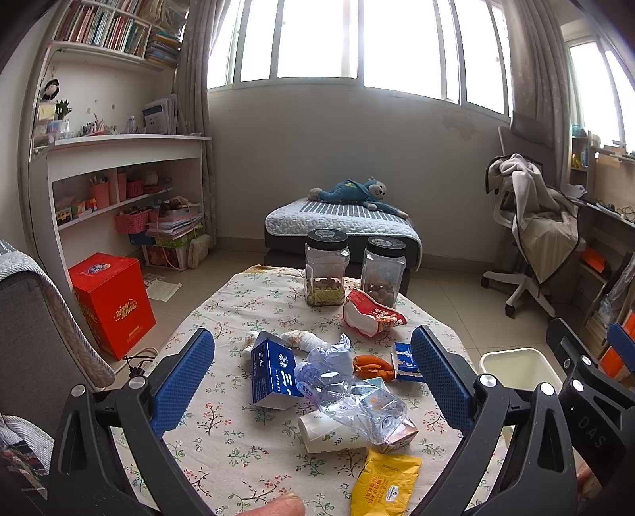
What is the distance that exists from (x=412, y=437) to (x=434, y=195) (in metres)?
1.36

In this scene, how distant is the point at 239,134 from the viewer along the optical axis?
50.89 inches

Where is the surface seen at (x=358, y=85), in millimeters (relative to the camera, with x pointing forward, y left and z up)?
(1108, -261, 1004)

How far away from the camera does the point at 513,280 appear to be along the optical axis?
1.10m

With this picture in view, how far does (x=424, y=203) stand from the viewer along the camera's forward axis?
1320 millimetres

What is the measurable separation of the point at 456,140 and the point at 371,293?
1217mm

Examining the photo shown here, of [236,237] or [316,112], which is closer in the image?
[316,112]

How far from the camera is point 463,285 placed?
1242 millimetres

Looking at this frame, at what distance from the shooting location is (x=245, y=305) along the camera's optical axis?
0.57 m

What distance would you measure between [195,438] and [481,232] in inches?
67.64

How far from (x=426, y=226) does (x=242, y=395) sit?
4.530ft

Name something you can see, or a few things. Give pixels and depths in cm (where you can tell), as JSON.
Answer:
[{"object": "red snack bag", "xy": [371, 314], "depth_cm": 49.6}, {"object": "red box", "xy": [111, 302], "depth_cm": 60.1}, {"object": "blue carton", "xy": [274, 373], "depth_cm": 32.3}, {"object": "blue plush", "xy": [357, 195], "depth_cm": 110.2}, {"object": "crushed clear plastic bottle", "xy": [353, 397]}, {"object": "floral tablecloth", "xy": [222, 437], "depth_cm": 25.9}]

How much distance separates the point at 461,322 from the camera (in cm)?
93.3

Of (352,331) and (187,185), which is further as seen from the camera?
(187,185)

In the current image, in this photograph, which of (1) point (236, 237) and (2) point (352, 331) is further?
(1) point (236, 237)

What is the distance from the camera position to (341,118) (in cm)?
119.8

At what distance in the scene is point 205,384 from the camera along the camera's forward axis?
344 mm

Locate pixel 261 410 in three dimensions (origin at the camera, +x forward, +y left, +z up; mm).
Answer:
(313, 76, -219)
